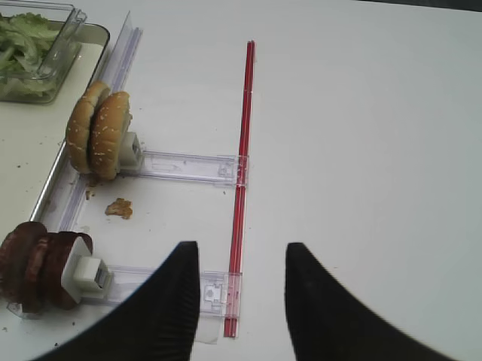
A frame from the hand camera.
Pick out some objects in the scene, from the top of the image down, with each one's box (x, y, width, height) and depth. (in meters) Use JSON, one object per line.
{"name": "clear plastic container", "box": [0, 1, 87, 102], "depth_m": 0.439}
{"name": "green lettuce", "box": [0, 13, 59, 83], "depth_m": 0.441}
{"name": "metal tray", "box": [0, 24, 110, 211], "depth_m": 0.400}
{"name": "sesame burger bun", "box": [66, 80, 44, 94], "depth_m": 0.319}
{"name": "sesame burger bun", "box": [90, 92, 42, 88], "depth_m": 0.321}
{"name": "brown crumb", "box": [105, 198, 28, 22], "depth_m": 0.369}
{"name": "brown burger patty", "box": [0, 222, 47, 81], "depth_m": 0.265}
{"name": "brown burger patty", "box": [41, 232, 52, 78], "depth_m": 0.285}
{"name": "brown burger patty", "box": [20, 235, 31, 78], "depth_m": 0.273}

